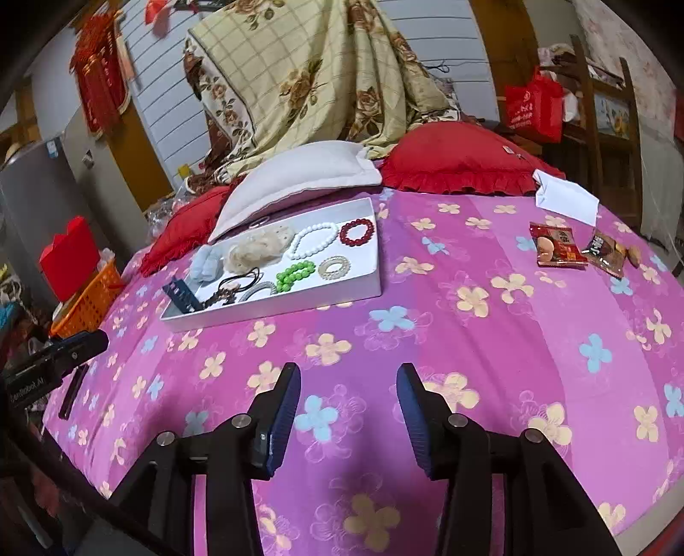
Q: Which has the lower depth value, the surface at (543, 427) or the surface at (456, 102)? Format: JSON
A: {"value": "surface at (543, 427)"}
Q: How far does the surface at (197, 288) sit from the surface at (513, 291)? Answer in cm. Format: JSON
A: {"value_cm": 48.1}
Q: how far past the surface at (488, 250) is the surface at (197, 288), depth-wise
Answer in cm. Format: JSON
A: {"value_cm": 15.0}
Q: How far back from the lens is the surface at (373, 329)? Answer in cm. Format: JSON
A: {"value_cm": 24.9}
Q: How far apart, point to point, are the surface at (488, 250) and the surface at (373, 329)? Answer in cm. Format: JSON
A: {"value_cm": 17.2}
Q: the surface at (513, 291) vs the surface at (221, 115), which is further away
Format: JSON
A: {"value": "surface at (221, 115)"}
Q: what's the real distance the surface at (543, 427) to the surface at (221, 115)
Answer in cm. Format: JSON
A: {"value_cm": 131.8}
